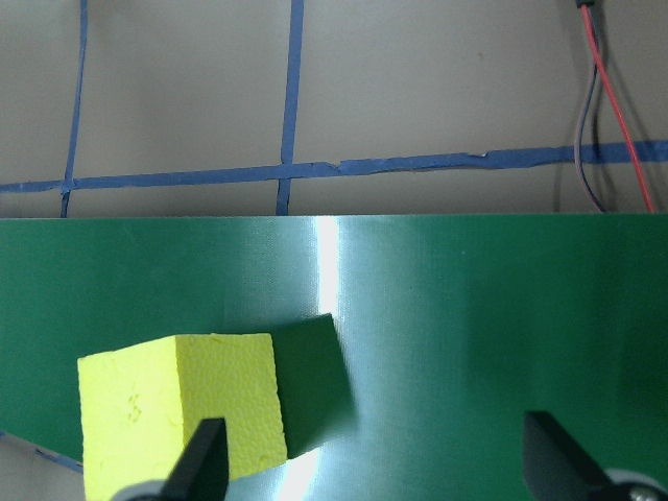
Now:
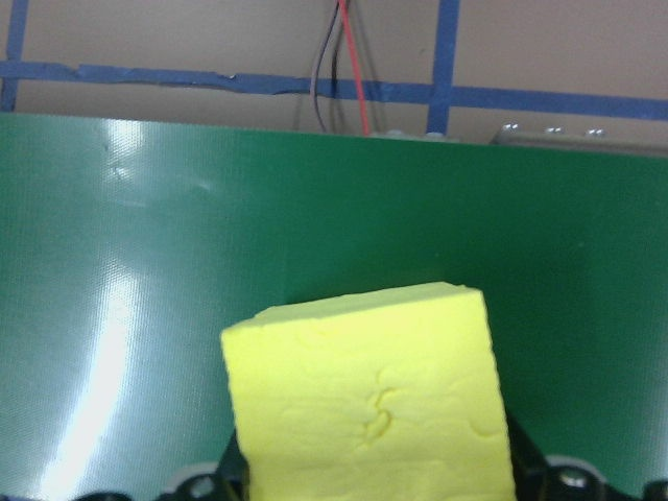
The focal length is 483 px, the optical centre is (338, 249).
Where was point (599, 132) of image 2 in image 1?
out of view
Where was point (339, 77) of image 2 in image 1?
[602, 142]
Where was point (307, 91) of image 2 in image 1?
[568, 159]
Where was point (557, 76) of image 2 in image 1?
out of view
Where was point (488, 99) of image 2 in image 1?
out of view
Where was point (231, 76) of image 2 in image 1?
[482, 155]
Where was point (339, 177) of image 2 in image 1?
[653, 259]
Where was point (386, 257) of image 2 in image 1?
out of view
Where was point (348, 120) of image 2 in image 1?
[617, 185]
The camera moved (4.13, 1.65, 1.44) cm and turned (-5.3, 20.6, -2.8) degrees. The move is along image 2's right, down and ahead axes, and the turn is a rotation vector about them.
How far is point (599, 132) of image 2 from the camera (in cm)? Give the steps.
In image 1: out of view, so can't triangulate
Depth by eye ≈ 22.7 cm
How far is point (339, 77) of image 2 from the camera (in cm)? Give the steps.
In image 1: (602, 142)
Lens distortion: small
Without the rotation = (602, 142) rotated by (5.3, -20.6, 2.8) degrees = (415, 117)
Disparity in x = 415 − 339 = 76 px
Pixels from centre = 415 − 338 = 77 px
Depth = (focal length × move right − pixels from centre × move ahead) ÷ disparity = (483 × 4.13 − 77 × 1.44) ÷ 76 = (1994.79 − 110.88) ÷ 76 = 1883.91 ÷ 76 = 24.8 cm
